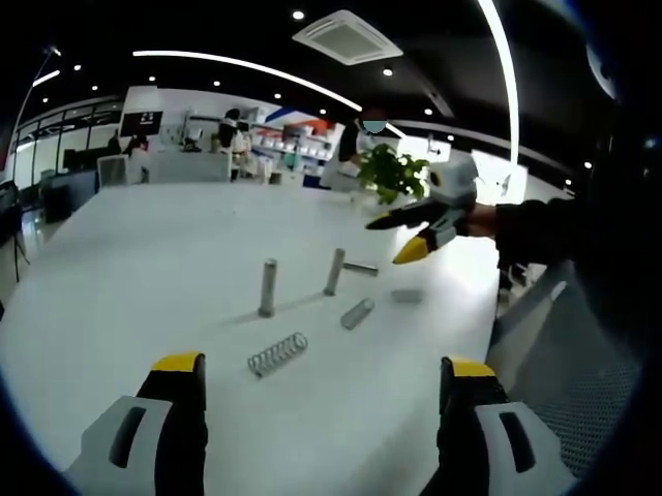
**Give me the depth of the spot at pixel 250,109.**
3.77 m

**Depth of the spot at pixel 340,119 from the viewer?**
4.76 m

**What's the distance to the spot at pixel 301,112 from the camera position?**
4.26 m

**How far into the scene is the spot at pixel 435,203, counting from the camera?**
0.32 m

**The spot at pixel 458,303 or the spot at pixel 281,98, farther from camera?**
the spot at pixel 281,98

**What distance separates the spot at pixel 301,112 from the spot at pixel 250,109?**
1.18 m

